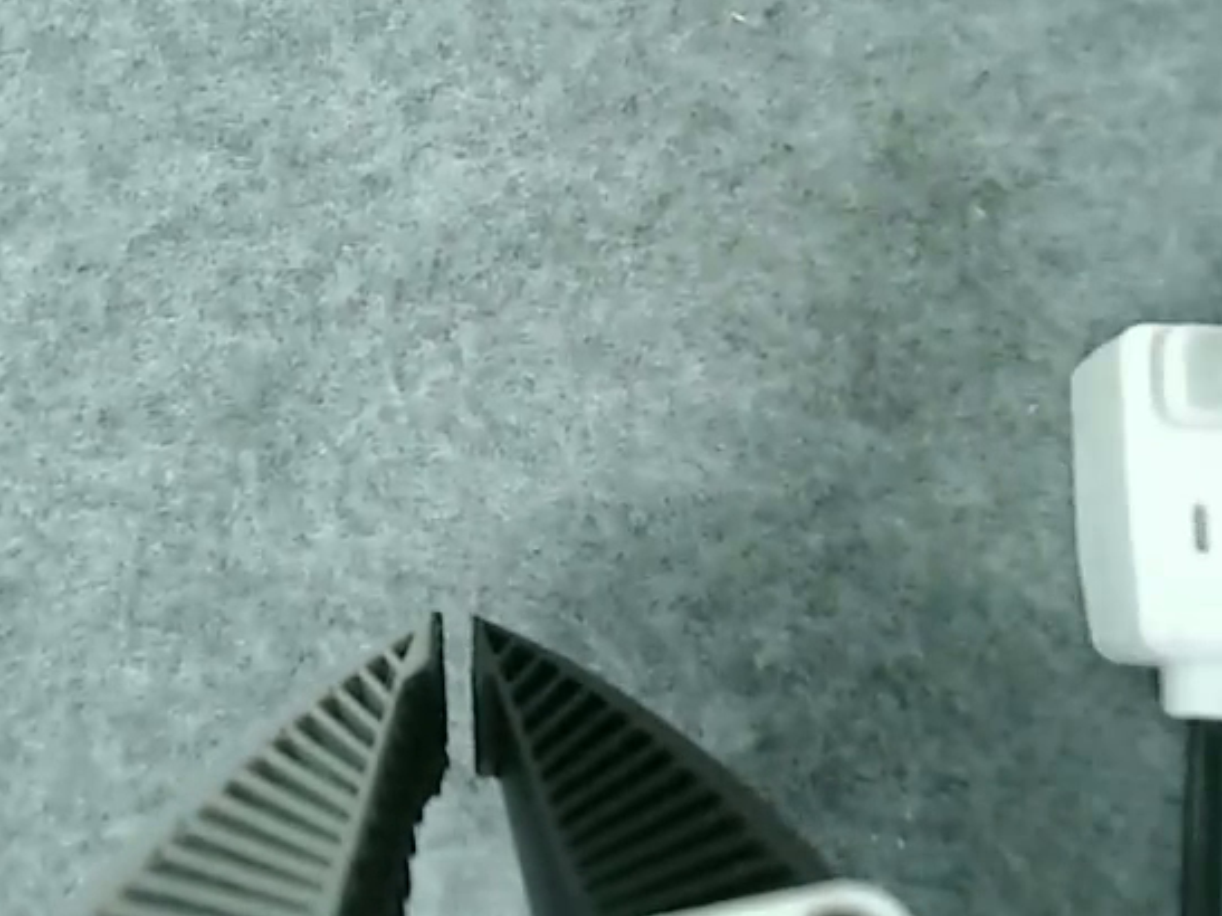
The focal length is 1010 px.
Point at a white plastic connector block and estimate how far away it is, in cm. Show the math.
Pixel: (1173, 396)
Opposite edges: (1171, 327), (1171, 713)
Size in pixels = 713 - 327 = 386 px
Physical size ≈ 5.6 cm
Distance = focal length · physical size / size in pixels = 1010 · 5.6 / 386 = 14.7 cm
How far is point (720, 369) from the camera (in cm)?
17.4
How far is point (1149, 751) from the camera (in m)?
0.15
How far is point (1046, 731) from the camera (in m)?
0.15
